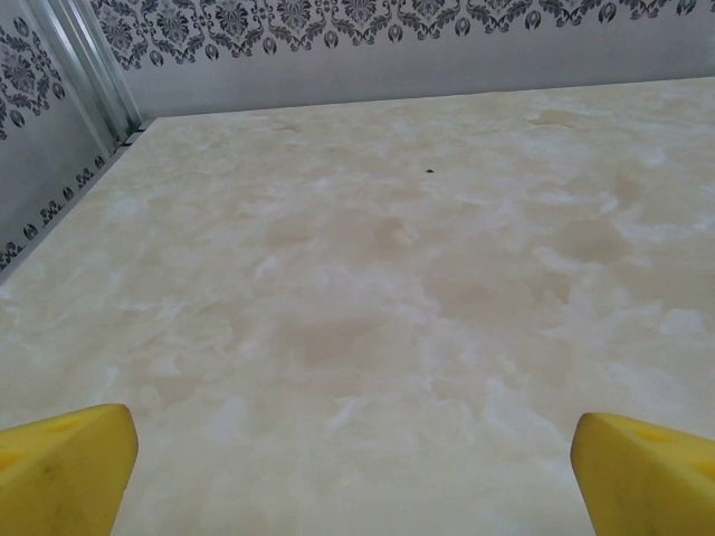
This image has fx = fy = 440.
For this image, determine the depth of point (301, 245).
(a) 14.7cm
(b) 26.3cm
-> b
need distance point (407, 184) to point (515, 145)
(a) 6.2cm
(b) 8.9cm
-> b
Along the viewing direction, how far away is point (515, 145)?
(a) 67.3cm
(b) 31.4cm
-> b
Straight-line distance, point (365, 42) to point (301, 245)?
(a) 239.3cm
(b) 52.4cm
(c) 24.5cm
(d) 112.0cm
-> c
How distant is point (445, 328) from point (28, 93)?
(a) 63.4cm
(b) 27.2cm
(c) 96.8cm
(d) 41.5cm
-> d
Is the camera more than 40cm away from point (445, 328)?
(a) No
(b) Yes
-> a
Depth of point (407, 184) minus depth of point (229, 446)?
(a) 6.3cm
(b) 22.1cm
(c) 11.8cm
(d) 3.4cm
-> c
